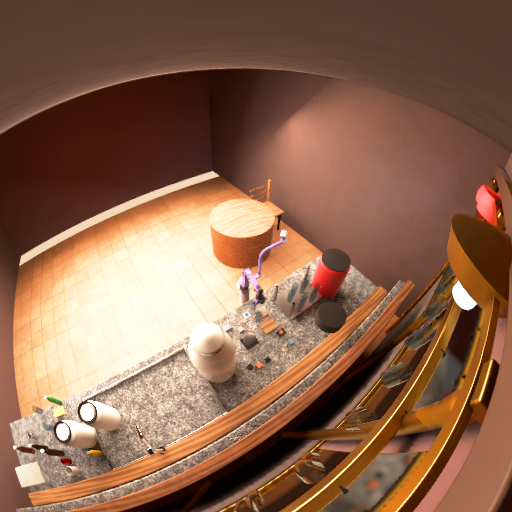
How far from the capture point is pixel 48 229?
4.183 m

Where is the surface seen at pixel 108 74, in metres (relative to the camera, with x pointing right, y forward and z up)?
(-0.318, 0.313, 0.392)

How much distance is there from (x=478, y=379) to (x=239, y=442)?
4.541ft

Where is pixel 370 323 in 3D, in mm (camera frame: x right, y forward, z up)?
(1026, 1829, -605)

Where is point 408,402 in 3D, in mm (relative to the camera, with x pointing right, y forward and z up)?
(428, 454, -411)

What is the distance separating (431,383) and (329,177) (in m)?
3.339

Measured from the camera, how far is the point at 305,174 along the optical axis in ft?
12.425

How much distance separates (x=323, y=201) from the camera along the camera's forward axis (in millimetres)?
3737

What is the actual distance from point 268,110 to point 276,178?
1388 millimetres

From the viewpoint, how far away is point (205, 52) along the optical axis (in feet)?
0.832

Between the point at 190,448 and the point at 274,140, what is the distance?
463.7 centimetres

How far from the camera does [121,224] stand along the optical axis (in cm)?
473.9

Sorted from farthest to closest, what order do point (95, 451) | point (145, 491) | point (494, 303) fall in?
point (95, 451) → point (145, 491) → point (494, 303)

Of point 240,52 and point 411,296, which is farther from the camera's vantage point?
point 411,296

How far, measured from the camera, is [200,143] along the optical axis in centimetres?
575.9

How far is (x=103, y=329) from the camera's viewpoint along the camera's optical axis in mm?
2949

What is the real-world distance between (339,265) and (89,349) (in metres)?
3.661

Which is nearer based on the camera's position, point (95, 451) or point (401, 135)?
point (95, 451)

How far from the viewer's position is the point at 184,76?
13.796 ft

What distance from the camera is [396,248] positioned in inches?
114.67

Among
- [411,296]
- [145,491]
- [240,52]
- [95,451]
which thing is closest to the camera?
[240,52]

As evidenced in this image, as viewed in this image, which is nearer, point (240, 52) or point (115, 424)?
point (240, 52)

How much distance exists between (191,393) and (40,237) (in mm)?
5822
